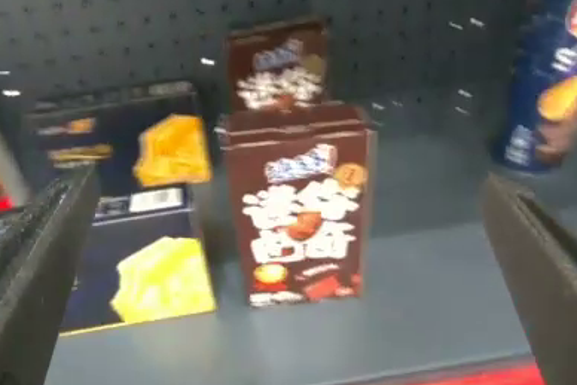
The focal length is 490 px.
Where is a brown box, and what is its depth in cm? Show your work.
Location: (298, 150)
Opposite edges: (234, 210), (371, 198)
Size in pixels = sqrt((371 - 234)**2 + (210 - 198)**2) = 138 px
Actual size ~ 9.2 cm
Depth = focal length * actual size / size in pixels = 490 * 9.2 / 138 = 32.7 cm
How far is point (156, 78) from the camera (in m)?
0.496
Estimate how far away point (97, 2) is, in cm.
44.0
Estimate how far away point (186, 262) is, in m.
0.353
